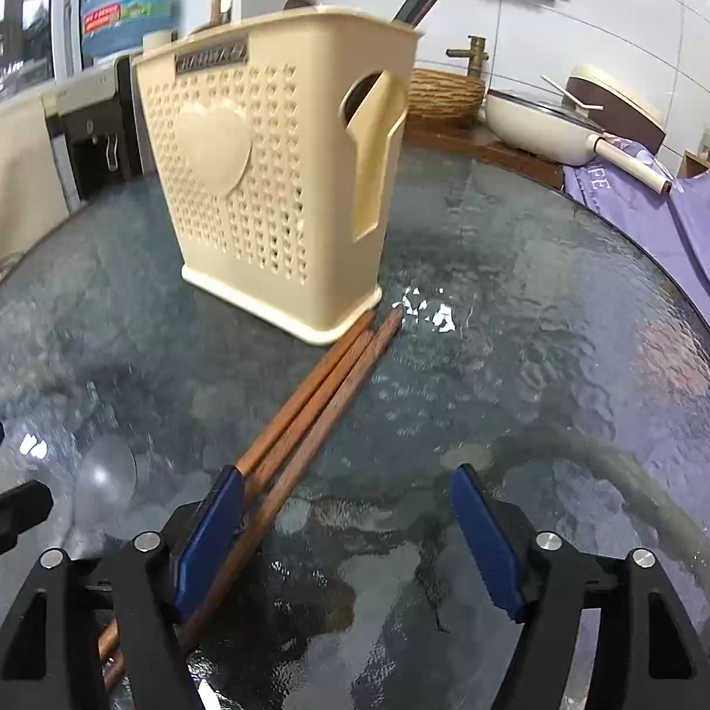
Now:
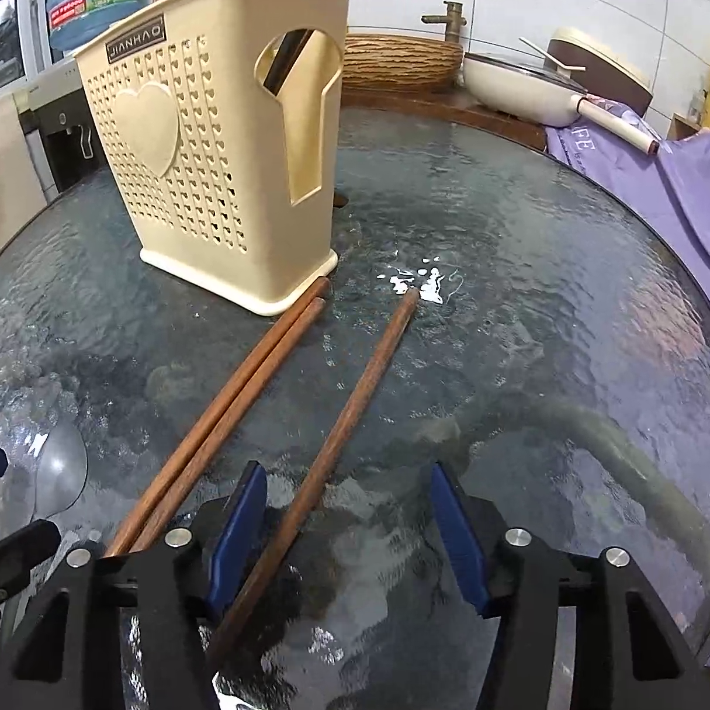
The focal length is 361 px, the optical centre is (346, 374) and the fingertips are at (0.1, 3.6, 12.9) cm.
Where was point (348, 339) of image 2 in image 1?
[395, 372]
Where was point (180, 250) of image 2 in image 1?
[229, 272]
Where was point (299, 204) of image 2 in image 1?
[360, 239]
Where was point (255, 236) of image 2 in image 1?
[317, 267]
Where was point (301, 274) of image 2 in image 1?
[350, 306]
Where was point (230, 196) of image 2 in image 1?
[297, 224]
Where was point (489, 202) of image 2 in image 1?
[514, 242]
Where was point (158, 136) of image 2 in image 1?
[224, 157]
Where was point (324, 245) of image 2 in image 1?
[372, 279]
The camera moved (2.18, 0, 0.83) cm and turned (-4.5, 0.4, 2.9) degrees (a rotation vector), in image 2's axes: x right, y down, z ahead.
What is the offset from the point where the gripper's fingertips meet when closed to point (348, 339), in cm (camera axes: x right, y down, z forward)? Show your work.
Same point in image 1: (395, 372)
Lens distortion: small
With the camera's turn undone = (395, 372) rotated by (4.5, -0.4, -2.9) degrees = (392, 341)
Parallax in x = 392 − 348 = 44 px
Pixels from centre = 392 − 346 = 46 px
Depth = (focal length × move right − pixels from centre × move ahead) ÷ parallax = (361 × 2.18 − 46 × 0.83) ÷ 44 = (786.98 − 38.18) ÷ 44 = 748.8 ÷ 44 = 17.0 cm
Right of the camera = (x − centre x) × depth ÷ focal length = (348 − 346) × 17.0 ÷ 361 = 0.1 cm
Down from the camera = (y − centre y) × depth ÷ focal length = (339 − 374) × 17.0 ÷ 361 = -1.6 cm
Offset = (right, down, depth) − fingertips = (0.1, -1.6, 17.0) − (0.1, 3.6, 12.9) = (0.0, -5.2, 4.1) cm
Is that point where the fingertips would close? no
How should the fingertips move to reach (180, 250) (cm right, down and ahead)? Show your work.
Same point in image 1: (229, 272)
Lens distortion: too large to triangulate
Estimated depth ≈ 18.1 cm
Right of the camera ≈ -9.4 cm
Down from the camera ≈ -7.1 cm
Offset = (right, down, depth) − fingertips = (-9.4, -7.1, 18.1) − (0.1, 3.6, 12.9) = (-9.5, -10.7, 5.2) cm
Is that point where the fingertips would close? no
